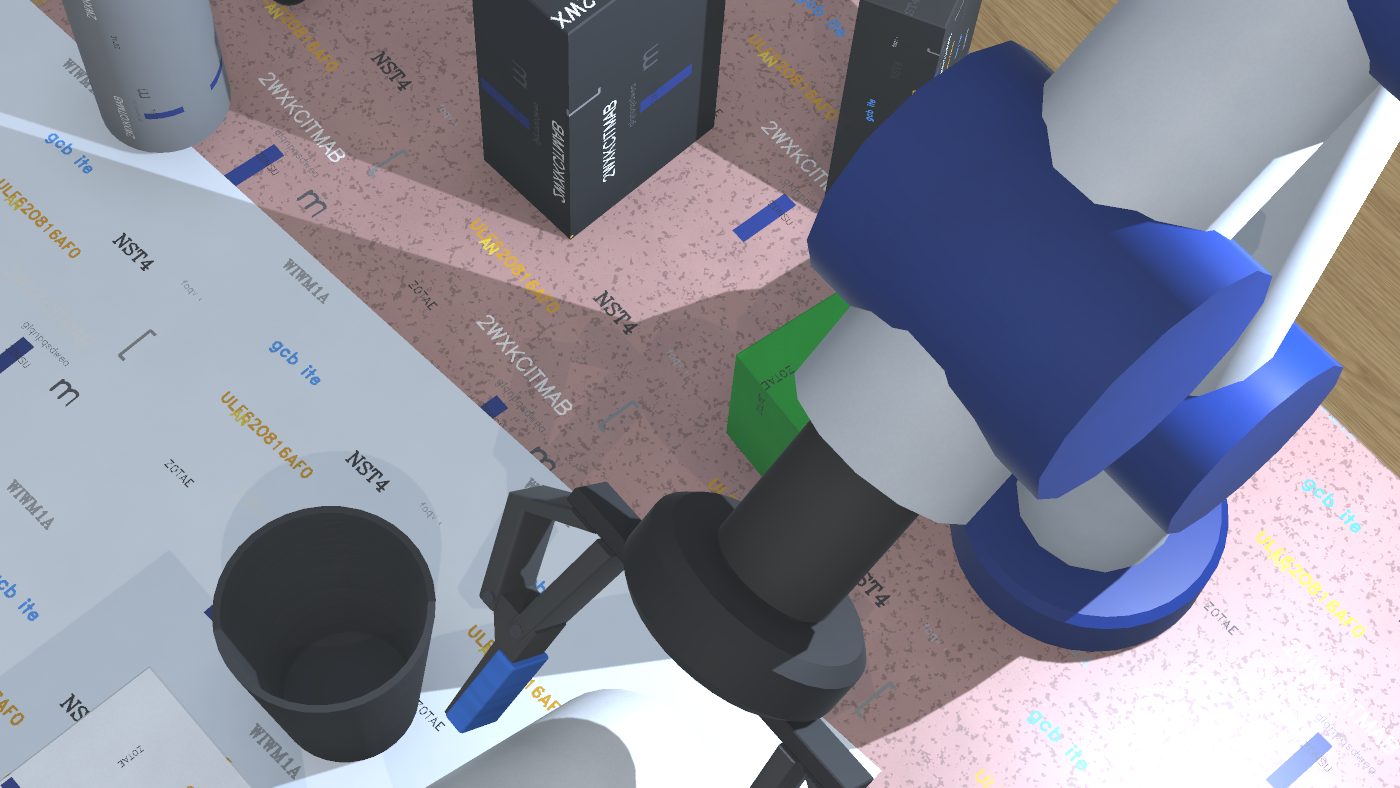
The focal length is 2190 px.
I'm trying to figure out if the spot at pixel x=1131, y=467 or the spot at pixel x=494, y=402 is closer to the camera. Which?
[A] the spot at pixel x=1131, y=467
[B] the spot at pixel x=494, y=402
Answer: A
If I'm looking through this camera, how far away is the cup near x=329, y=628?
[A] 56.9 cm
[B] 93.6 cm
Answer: B
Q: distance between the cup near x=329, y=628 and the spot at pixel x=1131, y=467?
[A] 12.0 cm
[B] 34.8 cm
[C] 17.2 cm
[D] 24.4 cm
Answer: B
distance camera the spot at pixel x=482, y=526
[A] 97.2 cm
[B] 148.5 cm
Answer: A
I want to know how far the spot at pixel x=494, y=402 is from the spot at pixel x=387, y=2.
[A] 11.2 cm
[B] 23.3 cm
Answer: B
